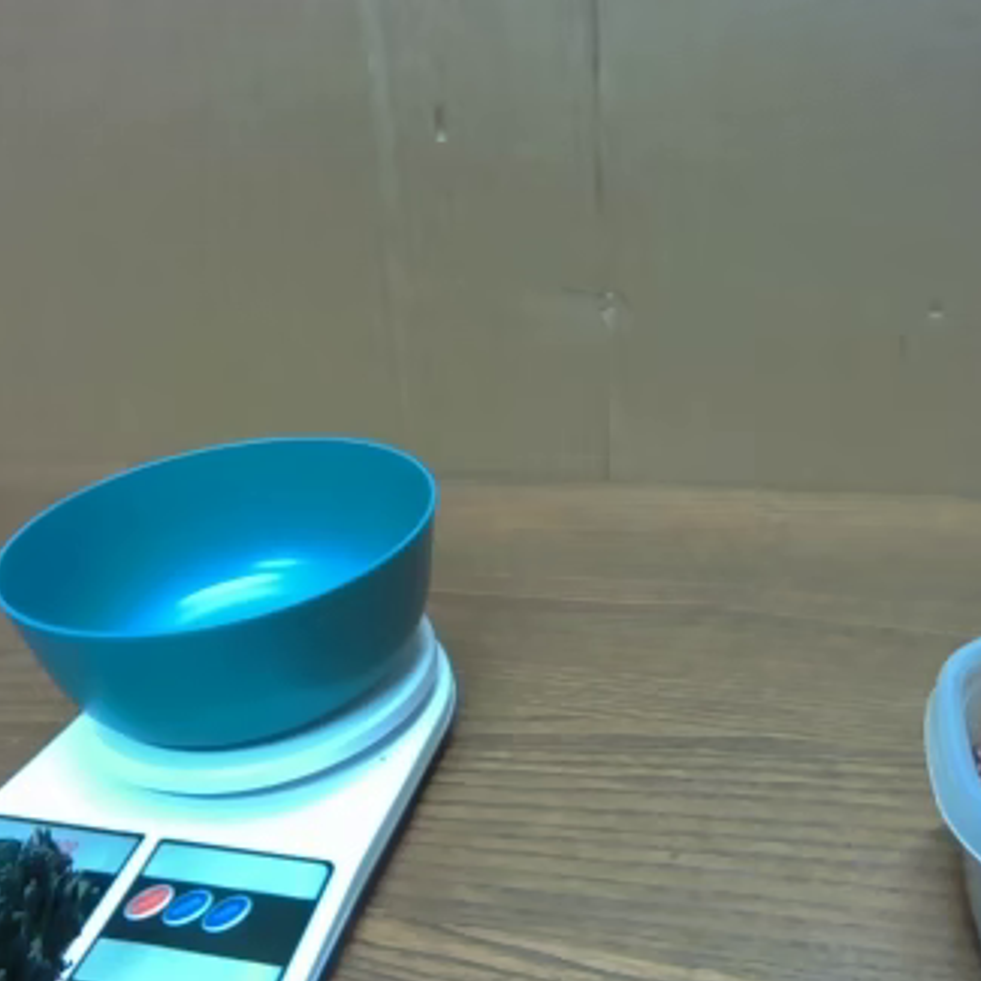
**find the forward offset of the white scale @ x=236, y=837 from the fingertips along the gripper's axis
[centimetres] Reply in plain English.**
19.1 cm along the approach axis.

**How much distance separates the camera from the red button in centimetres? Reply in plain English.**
Its depth is about 31.8 cm.

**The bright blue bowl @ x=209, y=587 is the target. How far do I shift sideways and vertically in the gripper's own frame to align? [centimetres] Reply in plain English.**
The gripper should go 16.0 cm to the left and 13.7 cm down.

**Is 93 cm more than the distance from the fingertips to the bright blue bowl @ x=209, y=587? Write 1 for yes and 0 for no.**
1

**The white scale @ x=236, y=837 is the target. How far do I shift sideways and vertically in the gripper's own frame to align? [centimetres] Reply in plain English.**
In the gripper frame, pointing the fingers straight at the white scale @ x=236, y=837 calls for a shift of 11.1 cm to the left and 16.4 cm down.

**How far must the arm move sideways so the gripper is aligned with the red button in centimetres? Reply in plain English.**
Should be 13.1 cm to the left.

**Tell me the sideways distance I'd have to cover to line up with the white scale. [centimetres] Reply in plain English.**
11.1 cm to the left or so.

